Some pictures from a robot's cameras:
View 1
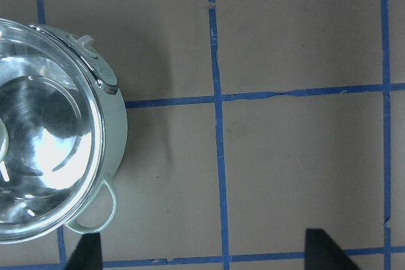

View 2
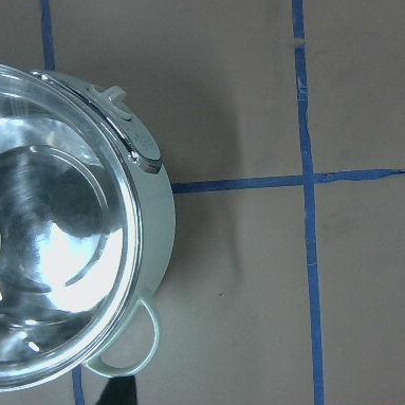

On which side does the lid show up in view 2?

Left

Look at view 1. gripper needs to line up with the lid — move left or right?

Left

